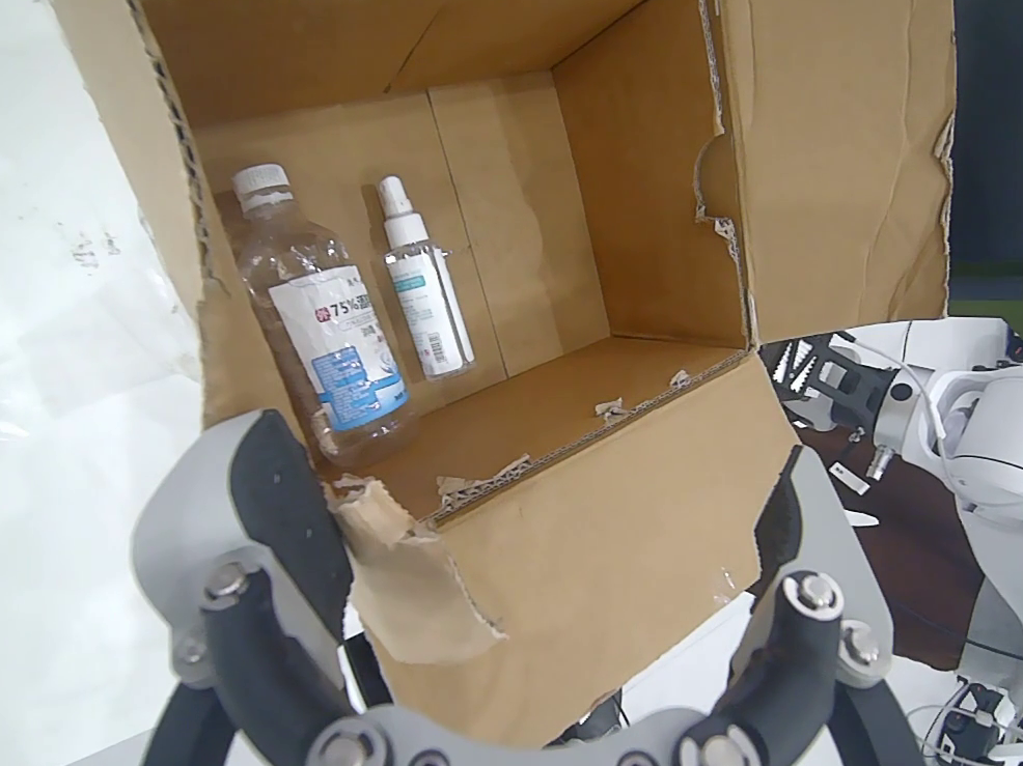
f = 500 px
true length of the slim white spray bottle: 137 millimeters
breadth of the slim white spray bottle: 38 millimeters
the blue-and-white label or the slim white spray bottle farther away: The slim white spray bottle
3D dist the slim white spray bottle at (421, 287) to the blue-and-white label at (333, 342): 78 millimeters
